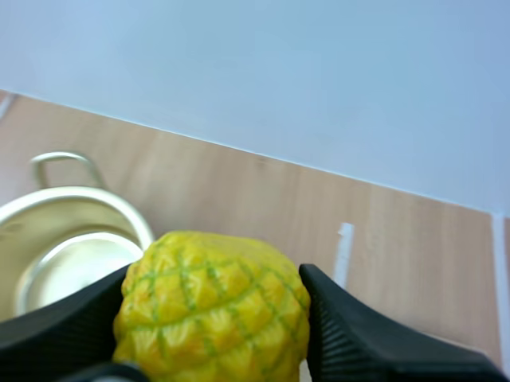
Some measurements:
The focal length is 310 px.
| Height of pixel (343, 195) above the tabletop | 0.0 cm |
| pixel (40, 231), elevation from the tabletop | 4.5 cm |
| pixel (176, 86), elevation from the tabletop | 8.6 cm |
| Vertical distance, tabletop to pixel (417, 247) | 0.0 cm |
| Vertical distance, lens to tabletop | 31.7 cm |
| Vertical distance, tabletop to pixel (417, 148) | 8.0 cm |
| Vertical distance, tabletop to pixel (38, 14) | 13.9 cm |
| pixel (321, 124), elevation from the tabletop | 8.1 cm |
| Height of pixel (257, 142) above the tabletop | 2.4 cm |
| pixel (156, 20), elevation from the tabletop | 15.9 cm |
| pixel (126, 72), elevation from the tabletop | 9.1 cm |
